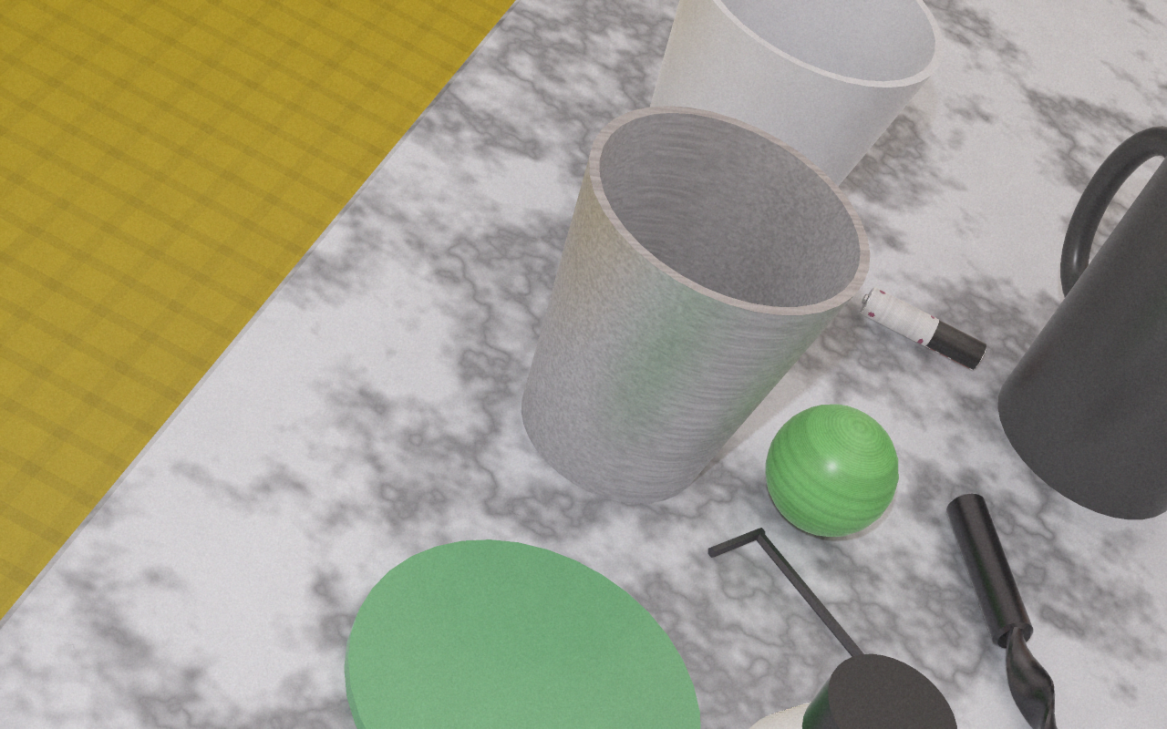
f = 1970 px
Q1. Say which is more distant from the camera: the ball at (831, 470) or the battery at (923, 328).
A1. The battery.

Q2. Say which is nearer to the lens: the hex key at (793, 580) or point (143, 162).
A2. The hex key at (793, 580).

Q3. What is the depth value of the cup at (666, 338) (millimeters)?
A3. 525mm.

